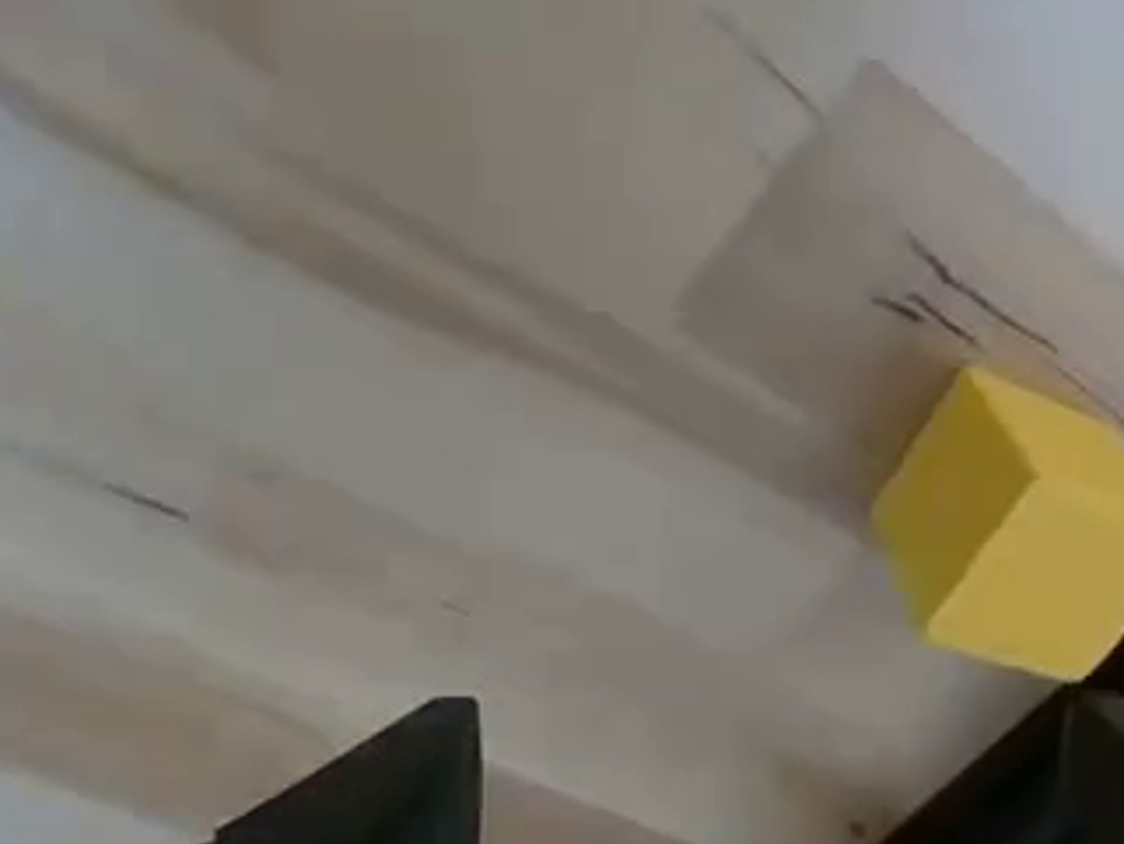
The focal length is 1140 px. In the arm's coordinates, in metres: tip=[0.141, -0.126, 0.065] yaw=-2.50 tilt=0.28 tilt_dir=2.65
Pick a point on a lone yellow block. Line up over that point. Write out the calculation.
Lone yellow block: pixel (1031, 527)
Where the gripper would land: (666, 409)
Offset right in the image ~ 0.045 m
Offset up in the image ~ -0.005 m
Image right, in the arm's axes = (cos(yaw), sin(yaw)) = (cos(-2.50), sin(-2.50)) = (-0.801, -0.598)
Image up, in the arm's axes = (-sin(yaw), cos(yaw)) = (0.598, -0.801)
Move = offset right * image right + offset up * image up = 0.045 * (-0.801, -0.598) + (-0.005) * (0.598, -0.801) = (-0.039, -0.023) m
New position = tip + move = (0.141, -0.126) + (-0.039, -0.023) = (0.102, -0.149) m
Length of the move = sqrt((-0.039)**2 + (-0.023)**2) = 0.045 m
Lined up to begin with (within 0.02 m)? 0.045 >= 0.02, so no
